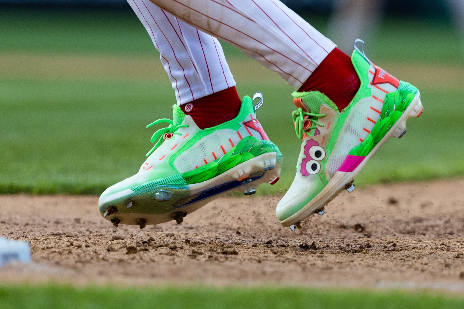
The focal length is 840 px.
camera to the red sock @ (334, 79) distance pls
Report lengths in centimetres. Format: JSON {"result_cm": 131.7}
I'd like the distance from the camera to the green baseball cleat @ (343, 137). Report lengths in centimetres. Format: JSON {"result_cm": 134.1}
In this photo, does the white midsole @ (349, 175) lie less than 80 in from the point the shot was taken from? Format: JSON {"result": true}
